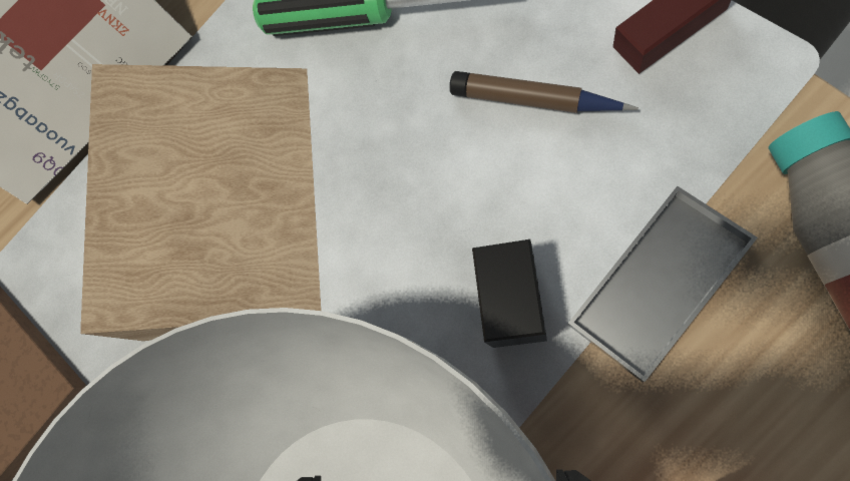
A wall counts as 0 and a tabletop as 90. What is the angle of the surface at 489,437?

28°

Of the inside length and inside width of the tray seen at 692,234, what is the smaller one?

3.8 centimeters

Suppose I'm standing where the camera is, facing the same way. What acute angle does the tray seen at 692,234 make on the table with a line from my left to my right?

50°

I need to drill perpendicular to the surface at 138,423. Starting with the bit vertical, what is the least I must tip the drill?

79°

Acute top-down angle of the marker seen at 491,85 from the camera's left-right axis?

15°

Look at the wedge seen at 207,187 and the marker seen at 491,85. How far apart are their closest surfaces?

8.3 centimeters

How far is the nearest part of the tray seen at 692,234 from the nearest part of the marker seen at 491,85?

4.4 centimeters

